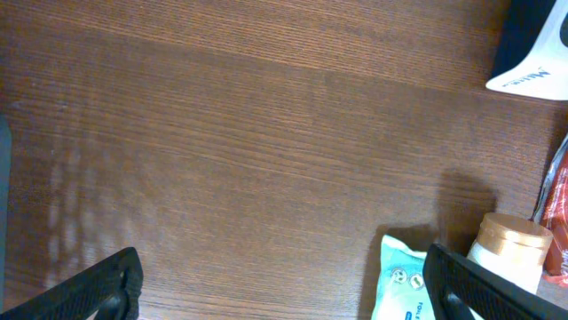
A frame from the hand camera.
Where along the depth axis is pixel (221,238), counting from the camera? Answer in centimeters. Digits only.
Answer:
29.3
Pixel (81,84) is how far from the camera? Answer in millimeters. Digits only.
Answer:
280
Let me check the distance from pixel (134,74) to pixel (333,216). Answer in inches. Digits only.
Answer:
9.5
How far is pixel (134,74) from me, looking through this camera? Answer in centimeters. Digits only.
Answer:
27.9
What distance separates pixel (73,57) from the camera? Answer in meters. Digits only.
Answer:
0.278
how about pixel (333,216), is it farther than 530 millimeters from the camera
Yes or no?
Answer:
No
